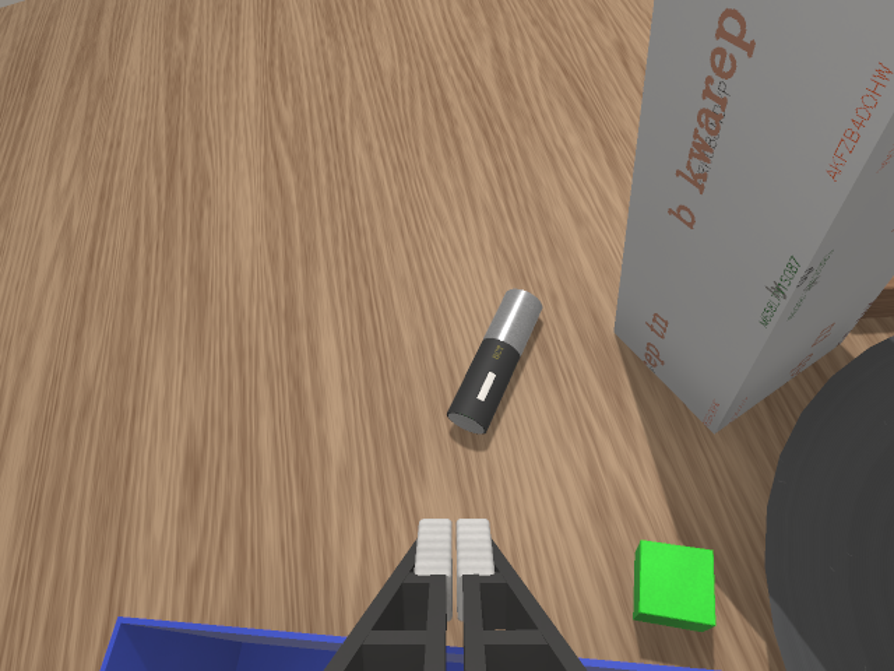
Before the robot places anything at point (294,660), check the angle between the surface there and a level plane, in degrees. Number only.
0
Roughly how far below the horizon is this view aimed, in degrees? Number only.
57
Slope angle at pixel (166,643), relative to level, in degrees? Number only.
90
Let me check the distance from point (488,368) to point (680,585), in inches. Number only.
4.1
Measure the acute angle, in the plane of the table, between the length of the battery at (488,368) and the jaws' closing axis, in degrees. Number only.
64
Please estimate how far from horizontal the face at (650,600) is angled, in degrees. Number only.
0
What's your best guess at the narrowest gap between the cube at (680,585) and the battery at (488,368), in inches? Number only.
2.8
